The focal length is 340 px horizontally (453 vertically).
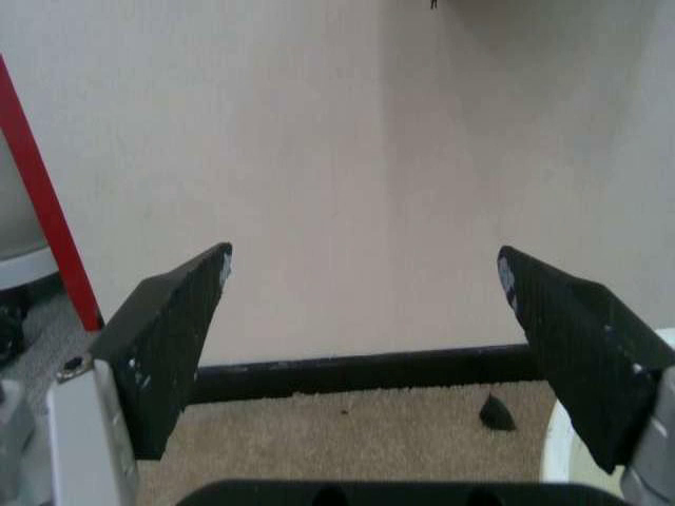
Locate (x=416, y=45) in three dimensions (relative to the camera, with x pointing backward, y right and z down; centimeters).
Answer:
(-35.1, 8.3, -16.0)

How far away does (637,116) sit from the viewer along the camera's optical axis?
378 millimetres

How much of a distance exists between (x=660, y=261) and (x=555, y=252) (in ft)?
0.468

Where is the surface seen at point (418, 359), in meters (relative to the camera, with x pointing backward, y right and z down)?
(-0.508, 0.123, 0.118)

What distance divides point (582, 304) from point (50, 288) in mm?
943

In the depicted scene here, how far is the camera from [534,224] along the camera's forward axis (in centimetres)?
42.8

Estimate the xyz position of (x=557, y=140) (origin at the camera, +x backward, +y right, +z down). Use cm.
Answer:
(-38.8, 25.3, -9.7)

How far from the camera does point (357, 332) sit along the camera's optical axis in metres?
0.493

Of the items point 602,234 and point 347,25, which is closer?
point 347,25

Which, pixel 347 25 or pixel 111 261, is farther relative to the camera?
pixel 111 261

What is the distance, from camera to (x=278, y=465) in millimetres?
457

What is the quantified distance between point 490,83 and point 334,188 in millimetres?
189

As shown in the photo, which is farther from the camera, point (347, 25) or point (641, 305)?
point (641, 305)

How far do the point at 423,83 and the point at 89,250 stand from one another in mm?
441

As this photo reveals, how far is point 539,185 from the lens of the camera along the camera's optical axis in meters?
0.408

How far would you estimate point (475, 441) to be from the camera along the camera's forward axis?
0.467m

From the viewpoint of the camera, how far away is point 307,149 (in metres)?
0.391

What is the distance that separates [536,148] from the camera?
15.39 inches

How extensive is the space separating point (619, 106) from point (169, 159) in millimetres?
507

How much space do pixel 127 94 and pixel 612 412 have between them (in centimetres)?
44.1

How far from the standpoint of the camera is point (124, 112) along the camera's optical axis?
37.7 centimetres
